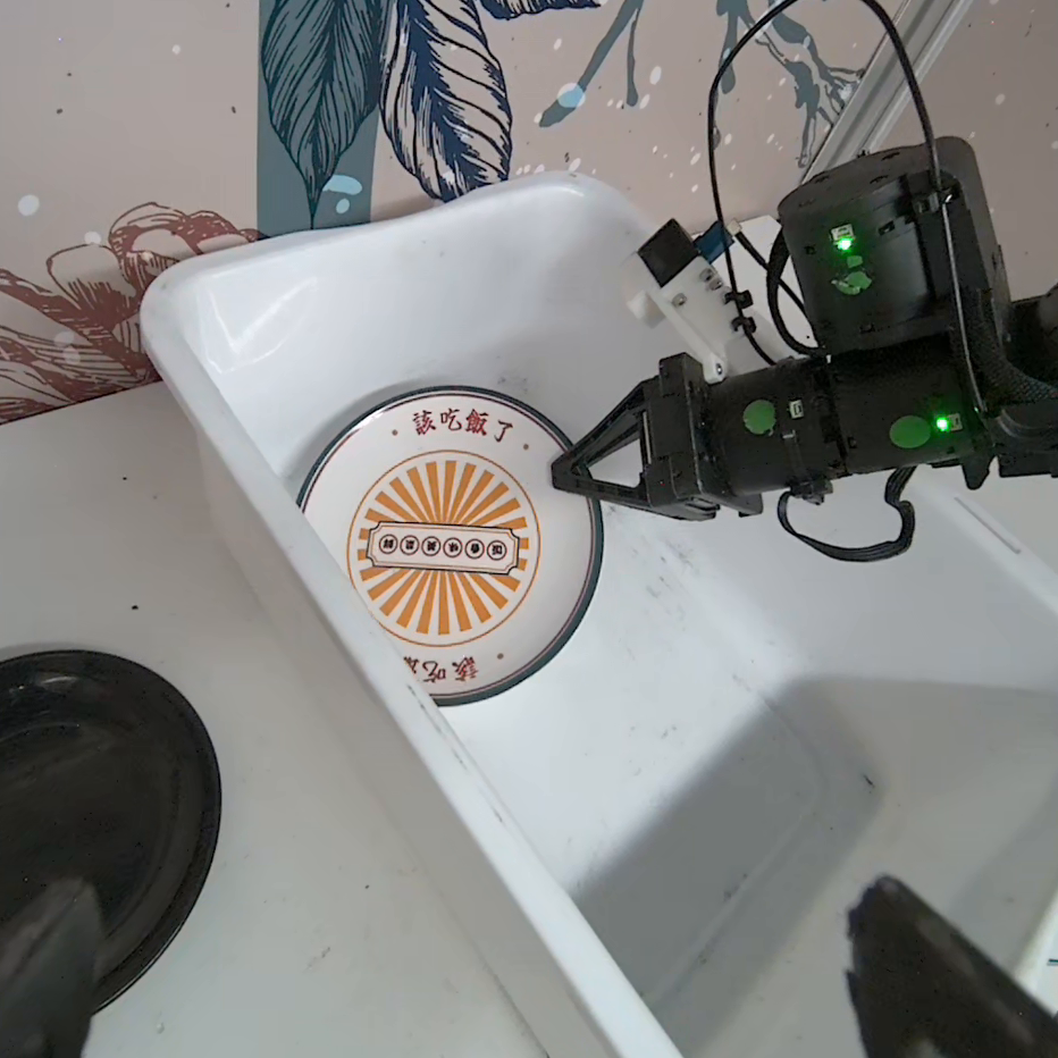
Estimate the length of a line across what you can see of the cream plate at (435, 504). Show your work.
Physical span ≈ 17.4 cm
Opposite edges: (387, 404), (553, 654)
Apparent span = √((553 − 387)² + (654 − 404)²) = 300 px
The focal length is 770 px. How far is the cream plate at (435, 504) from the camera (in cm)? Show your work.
Depth = focal length × physical span / apparent span = 770 × 17.4 / 300 = 44.7 cm
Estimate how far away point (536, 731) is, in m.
0.419
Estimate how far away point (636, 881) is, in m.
0.385
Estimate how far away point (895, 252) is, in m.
0.283
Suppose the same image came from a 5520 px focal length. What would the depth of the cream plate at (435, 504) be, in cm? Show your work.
Depth = focal length × physical span / apparent span = 5520 × 17.4 / 300 = 320.2 cm
